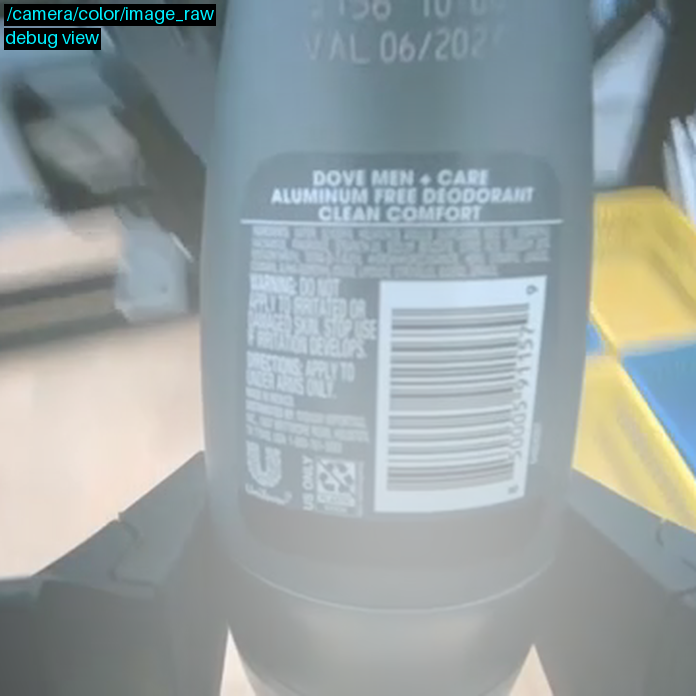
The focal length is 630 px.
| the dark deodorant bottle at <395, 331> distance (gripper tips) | 2.0 in |
